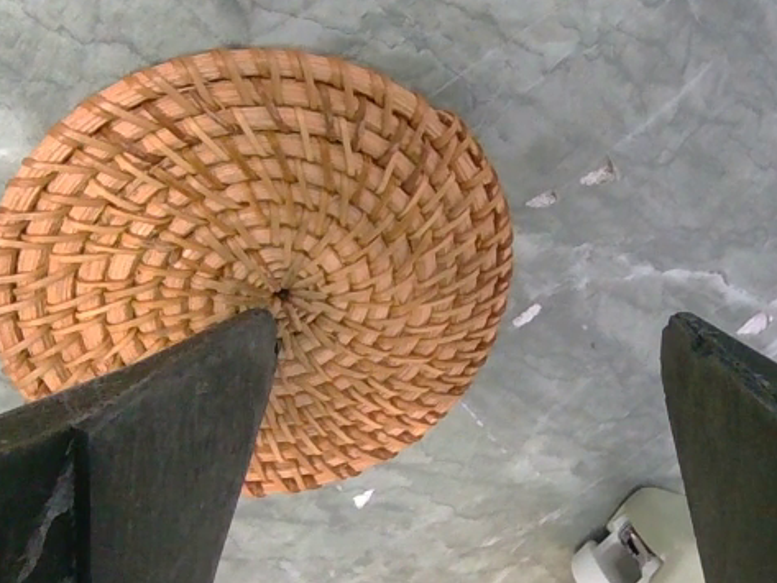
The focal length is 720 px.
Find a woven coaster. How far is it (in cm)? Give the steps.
Location: (253, 183)
Edges: (27, 158), (485, 359)
Size in pixels = sqrt((485 - 27)**2 + (359 - 158)**2) = 500 px
True size ~ 10.4 cm
Depth = focal length * true size / size in pixels = 720 * 10.4 / 500 = 15.0 cm
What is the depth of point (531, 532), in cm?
21.9
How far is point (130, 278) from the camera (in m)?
0.14
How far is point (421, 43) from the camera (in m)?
0.14
